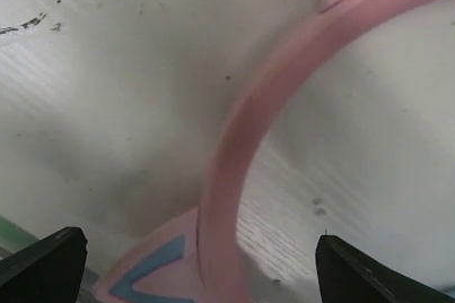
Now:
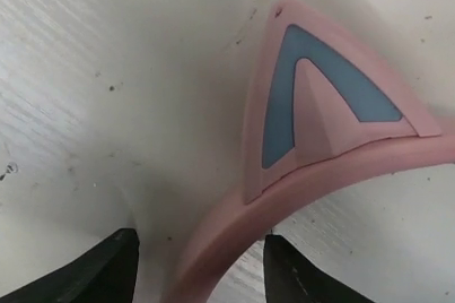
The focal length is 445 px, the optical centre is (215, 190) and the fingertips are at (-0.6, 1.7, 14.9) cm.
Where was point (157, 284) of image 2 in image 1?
[208, 131]
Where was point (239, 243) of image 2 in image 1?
[308, 62]
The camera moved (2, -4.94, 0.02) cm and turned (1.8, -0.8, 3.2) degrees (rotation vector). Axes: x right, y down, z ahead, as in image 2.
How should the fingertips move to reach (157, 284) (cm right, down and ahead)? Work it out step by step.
Same point in image 1: (208, 131)
Lens distortion: small
With the camera's turn undone = (208, 131) rotated by (-1.8, 0.8, -3.2) degrees = (211, 145)
Disparity in y = 145 - 284 = -139 px
Pixels from centre = 145 - 190 = -45 px
Depth = (focal length * move down - pixels from centre * move ahead) / disparity = (445 * (-4.94) - (-45) * 0.02) / (-139) = (-2198.3 - (-0.9)) / (-139) = -2197.4 / (-139) = 15.8 cm
Right of the camera = (x - centre x) * depth / focal length = (157 - 215) * 15.8 / 445 = -2.1 cm
Down from the camera = (y - centre y) * depth / focal length = (284 - 190) * 15.8 / 445 = 3.3 cm
From the fingertips = (right, down, depth) - fingertips = (-2.1, 3.3, 15.8) - (-0.6, 1.7, 14.9) = (-1.5, 1.6, 0.9) cm
If I closed now, would that point be between the fingertips? maybe
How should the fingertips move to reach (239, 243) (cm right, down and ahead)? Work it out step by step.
Same point in image 1: (308, 62)
Lens distortion: small
With the camera's turn undone = (308, 62) rotated by (-1.8, 0.8, -3.2) degrees = (307, 72)
Disparity in y = 72 - 243 = -171 px
Pixels from centre = 72 - 190 = -118 px
Depth = (focal length * move down - pixels from centre * move ahead) / disparity = (445 * (-4.94) - (-118) * 0.02) / (-171) = (-2198.3 - (-2.36)) / (-171) = -2195.94 / (-171) = 12.8 cm
Right of the camera = (x - centre x) * depth / focal length = (239 - 215) * 12.8 / 445 = 0.7 cm
Down from the camera = (y - centre y) * depth / focal length = (243 - 190) * 12.8 / 445 = 1.5 cm
From the fingertips = (right, down, depth) - fingertips = (0.7, 1.5, 12.8) - (-0.6, 1.7, 14.9) = (1.3, -0.2, -2.1) cm
If I closed now, would that point be between the fingertips? maybe
